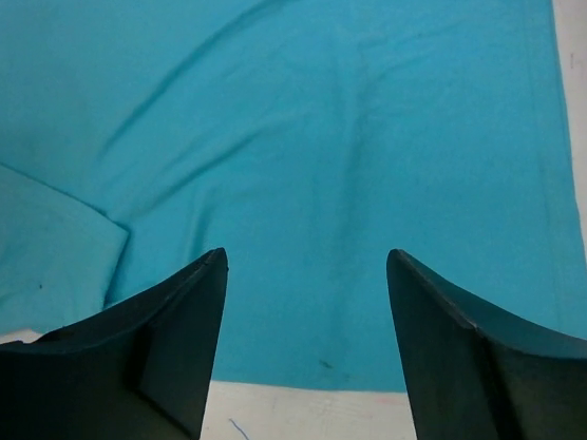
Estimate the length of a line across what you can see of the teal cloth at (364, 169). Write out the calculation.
True span ≈ 44.4 cm
Endpoints: (16, 169), (570, 169)
Span in pixels = 570 - 16 = 554 px
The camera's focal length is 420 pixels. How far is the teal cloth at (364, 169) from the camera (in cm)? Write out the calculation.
Distance = focal length · true span / span in pixels = 420 · 44.4 / 554 = 33.7 cm
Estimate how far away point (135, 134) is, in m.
0.34
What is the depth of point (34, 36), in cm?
37.4
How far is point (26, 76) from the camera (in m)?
0.37
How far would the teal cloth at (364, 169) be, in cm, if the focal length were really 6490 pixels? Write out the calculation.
Distance = focal length · true span / span in pixels = 6490 · 44.4 / 554 = 520.1 cm
